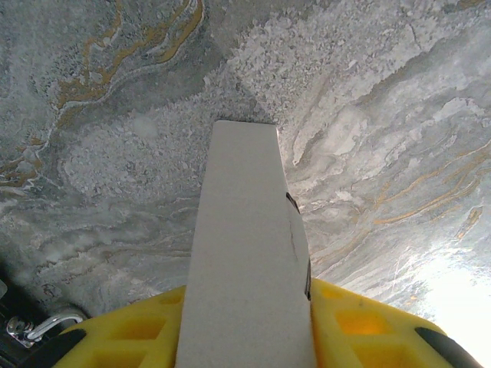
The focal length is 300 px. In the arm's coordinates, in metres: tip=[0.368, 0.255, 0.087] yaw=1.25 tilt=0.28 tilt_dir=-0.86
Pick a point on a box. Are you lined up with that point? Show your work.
Box: at (244, 214)
Going straight down, the gripper lands at: (268, 164)
Offset right in the image ≈ -0.003 m
Offset up in the image ≈ 0.021 m, ignoring height (the point only appears below the landing spot because of the viewpoint)
Image right, in the arm's axes = (cos(yaw), sin(yaw)) = (cos(1.25), sin(1.25)) = (0.315, 0.949)
Image up, in the arm's axes = (-sin(yaw), cos(yaw)) = (-0.949, 0.315)
Move = offset right × image right + offset up × image up = -0.003 × (0.315, 0.949) + 0.021 × (-0.949, 0.315) = (-0.021, 0.004) m
New position = tip + move = (0.368, 0.255) + (-0.021, 0.004) = (0.347, 0.259) m
Length of the move = √((-0.021)² + 0.004²) = 0.021 m
Lined up (within 0.02 m)? 0.021 ≥ 0.02, so no
